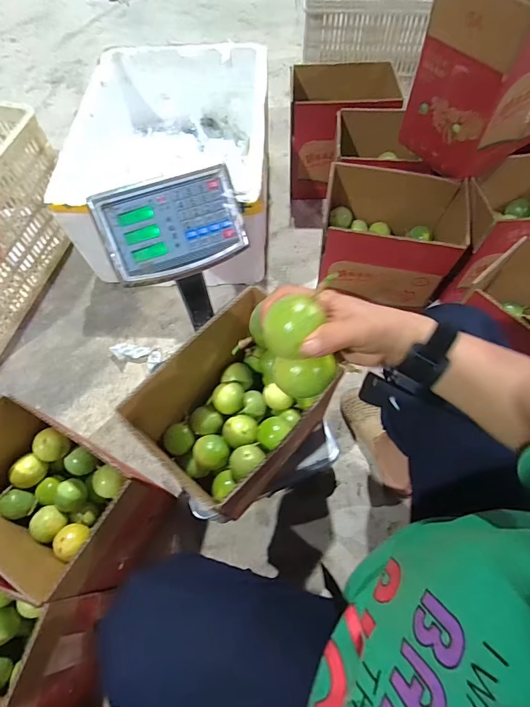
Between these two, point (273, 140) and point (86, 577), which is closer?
point (86, 577)

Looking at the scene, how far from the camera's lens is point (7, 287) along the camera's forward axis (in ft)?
3.087

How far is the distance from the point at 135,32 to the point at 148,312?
5.082 feet

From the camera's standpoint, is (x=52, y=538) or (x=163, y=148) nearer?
(x=52, y=538)

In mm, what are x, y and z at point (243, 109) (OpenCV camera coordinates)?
(-69, -766, 1174)

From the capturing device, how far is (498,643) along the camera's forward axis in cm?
19.0

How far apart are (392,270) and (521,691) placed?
0.789 meters

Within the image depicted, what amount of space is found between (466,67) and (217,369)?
2.169ft

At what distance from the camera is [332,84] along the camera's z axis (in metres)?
1.068

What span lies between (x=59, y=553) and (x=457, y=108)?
3.392 feet

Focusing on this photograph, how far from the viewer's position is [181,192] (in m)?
0.637

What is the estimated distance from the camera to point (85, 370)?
930 mm

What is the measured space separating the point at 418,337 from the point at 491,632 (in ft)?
0.683

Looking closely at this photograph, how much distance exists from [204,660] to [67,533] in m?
0.370

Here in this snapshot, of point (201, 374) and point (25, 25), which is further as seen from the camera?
point (25, 25)

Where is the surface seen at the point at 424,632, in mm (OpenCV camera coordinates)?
(99, 173, 232)

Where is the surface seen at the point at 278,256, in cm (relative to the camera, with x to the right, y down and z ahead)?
(3.9, -27.7, 107.3)

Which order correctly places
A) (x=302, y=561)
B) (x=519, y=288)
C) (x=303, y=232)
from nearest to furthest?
(x=302, y=561) < (x=519, y=288) < (x=303, y=232)

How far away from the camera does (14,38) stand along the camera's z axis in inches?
67.42

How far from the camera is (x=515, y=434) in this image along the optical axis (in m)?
0.316

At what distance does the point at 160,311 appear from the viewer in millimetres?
1005

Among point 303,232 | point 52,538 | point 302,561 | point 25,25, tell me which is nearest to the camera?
point 52,538

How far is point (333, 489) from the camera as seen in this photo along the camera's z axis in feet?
2.555
